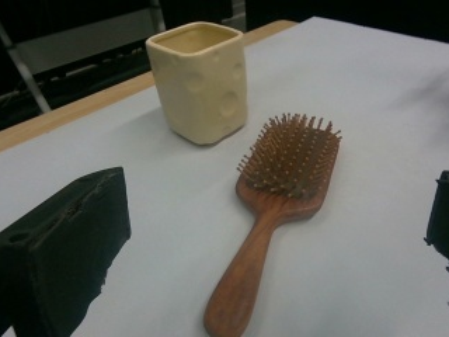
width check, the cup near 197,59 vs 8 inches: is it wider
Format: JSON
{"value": false}
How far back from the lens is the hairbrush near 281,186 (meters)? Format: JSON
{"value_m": 0.273}
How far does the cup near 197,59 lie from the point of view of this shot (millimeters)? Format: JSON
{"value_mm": 286}
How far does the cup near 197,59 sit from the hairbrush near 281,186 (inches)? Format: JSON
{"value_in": 5.6}
